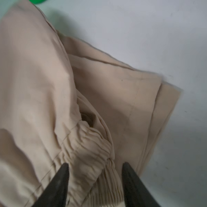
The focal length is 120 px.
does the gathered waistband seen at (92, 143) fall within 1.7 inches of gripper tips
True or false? true
